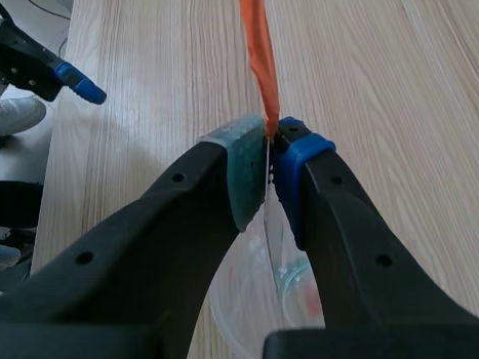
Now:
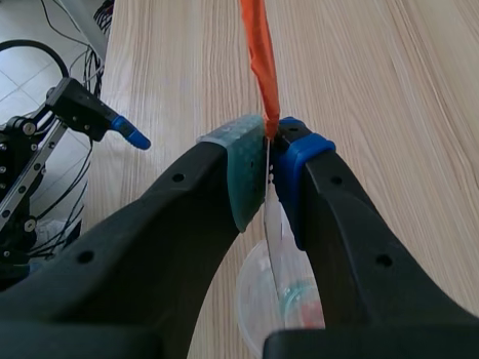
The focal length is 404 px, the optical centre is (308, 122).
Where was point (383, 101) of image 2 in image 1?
[392, 45]
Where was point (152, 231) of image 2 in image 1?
on the gripper
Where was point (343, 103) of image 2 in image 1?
[345, 50]
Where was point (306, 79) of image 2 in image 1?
[301, 26]
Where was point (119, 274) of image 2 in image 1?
on the gripper
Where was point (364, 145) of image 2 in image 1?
[372, 96]
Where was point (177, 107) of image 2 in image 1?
[153, 64]
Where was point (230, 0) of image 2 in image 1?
out of view
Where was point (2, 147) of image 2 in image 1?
out of view
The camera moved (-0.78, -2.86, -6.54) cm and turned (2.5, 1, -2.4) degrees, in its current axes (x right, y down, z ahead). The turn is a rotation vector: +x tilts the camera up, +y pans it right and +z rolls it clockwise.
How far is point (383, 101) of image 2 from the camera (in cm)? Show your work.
Match in image 1: (392, 45)
Lens distortion: small
With the camera's turn undone = (392, 45) rotated by (-2.5, -1, 2.4) degrees = (387, 67)
Parallax in y = 67 − 101 = -34 px
Pixels from centre = 67 − 122 = -55 px
Depth = (focal length × move down − pixels from centre × move ahead) / parallax = (404 × (-2.86) − (-55) × (-6.54)) / (-34) = (-1155.44 − 359.7) / (-34) = -1515.14 / (-34) = 44.6 cm
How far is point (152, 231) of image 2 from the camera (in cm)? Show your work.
Match in image 1: it moves with the camera, so can't triangulate
Depth by eye ≈ 7.2 cm
